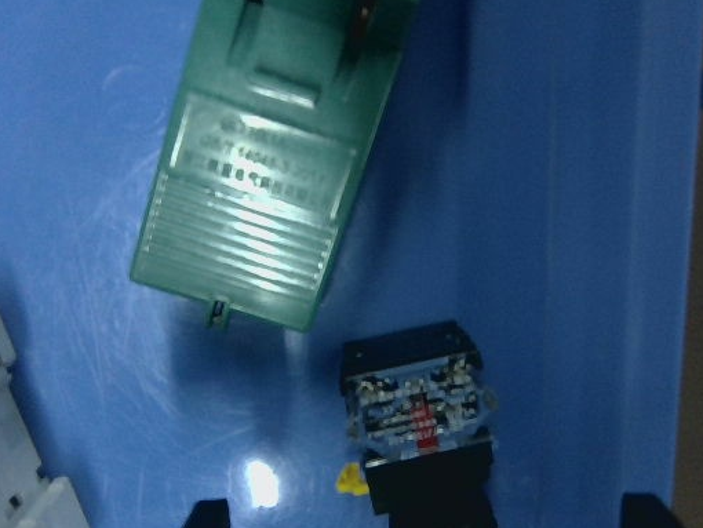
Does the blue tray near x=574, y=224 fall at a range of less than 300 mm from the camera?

Yes

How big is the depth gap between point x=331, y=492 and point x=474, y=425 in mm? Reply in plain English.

Roughly 30 mm farther from the camera.

